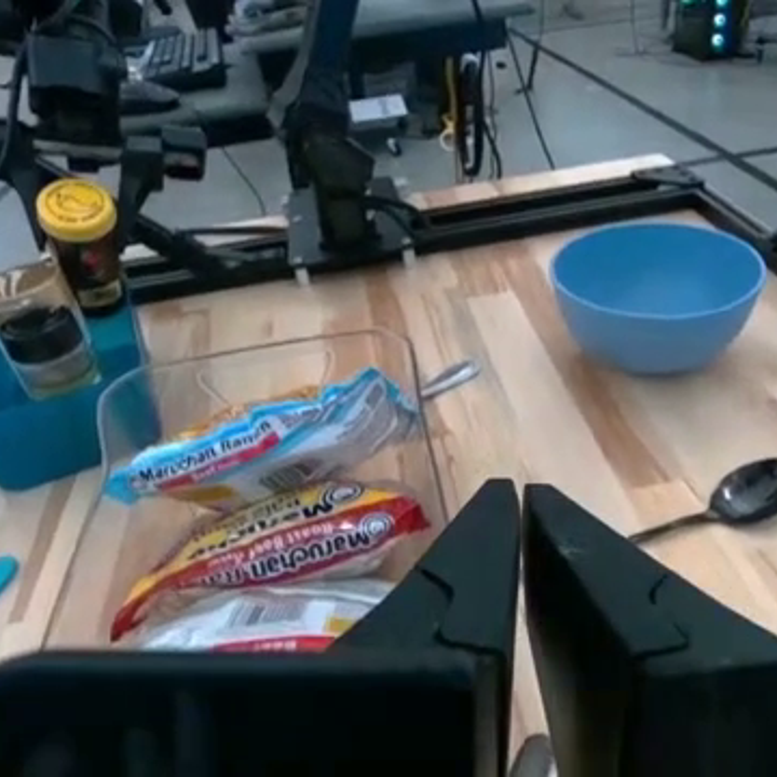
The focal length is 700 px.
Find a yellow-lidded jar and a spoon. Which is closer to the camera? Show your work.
Yellow-lidded jar: at (74, 201), depth: about 49.2 cm
Spoon: at (754, 493), depth: about 39.0 cm
Compare the depths: 39.0 < 49.2
Closer to the camera: spoon
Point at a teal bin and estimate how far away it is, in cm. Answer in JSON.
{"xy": [31, 441], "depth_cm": 45.3}
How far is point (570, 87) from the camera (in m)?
4.520
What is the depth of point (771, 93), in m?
4.041
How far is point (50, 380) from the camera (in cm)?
45.3
